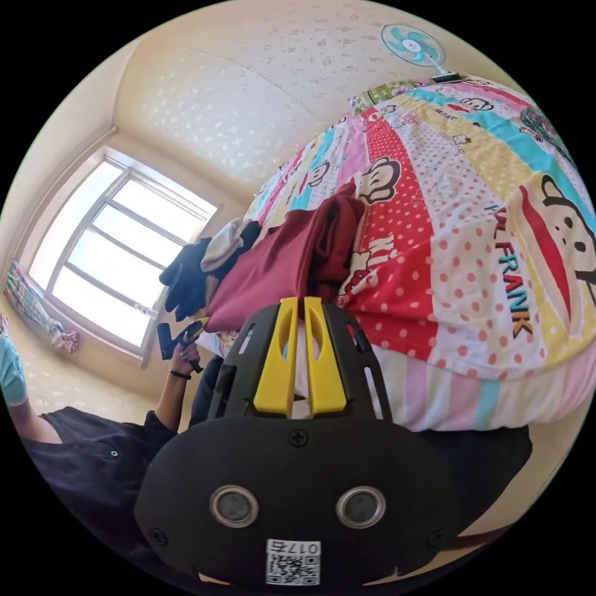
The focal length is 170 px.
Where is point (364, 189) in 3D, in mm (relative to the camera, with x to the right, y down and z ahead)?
(139, -236, 298)

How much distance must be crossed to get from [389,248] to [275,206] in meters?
0.689

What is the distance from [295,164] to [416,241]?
1.277 meters

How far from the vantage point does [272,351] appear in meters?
0.079

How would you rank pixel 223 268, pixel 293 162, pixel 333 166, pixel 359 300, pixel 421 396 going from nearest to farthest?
pixel 421 396 < pixel 359 300 < pixel 333 166 < pixel 223 268 < pixel 293 162

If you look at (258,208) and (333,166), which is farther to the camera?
(258,208)

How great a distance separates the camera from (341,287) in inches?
8.46

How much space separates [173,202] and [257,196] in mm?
1084

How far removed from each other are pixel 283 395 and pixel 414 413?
0.143 meters

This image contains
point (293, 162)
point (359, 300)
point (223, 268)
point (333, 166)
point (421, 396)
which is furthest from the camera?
point (293, 162)

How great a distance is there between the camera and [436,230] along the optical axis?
15.1 centimetres

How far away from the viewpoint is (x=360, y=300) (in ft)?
0.584

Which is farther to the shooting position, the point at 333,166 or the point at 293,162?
the point at 293,162

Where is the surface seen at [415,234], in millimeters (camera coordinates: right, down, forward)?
(141, -83, 171)

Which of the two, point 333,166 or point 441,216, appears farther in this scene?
point 333,166

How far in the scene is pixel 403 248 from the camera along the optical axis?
0.575ft

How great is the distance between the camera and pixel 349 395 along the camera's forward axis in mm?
61

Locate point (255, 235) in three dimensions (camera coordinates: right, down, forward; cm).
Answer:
(-19.3, -31.1, 74.3)

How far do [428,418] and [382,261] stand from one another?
0.581 feet

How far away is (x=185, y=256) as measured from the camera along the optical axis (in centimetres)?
66.1

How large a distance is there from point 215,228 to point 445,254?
1988 millimetres

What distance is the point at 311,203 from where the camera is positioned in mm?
476

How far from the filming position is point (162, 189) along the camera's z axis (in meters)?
1.385
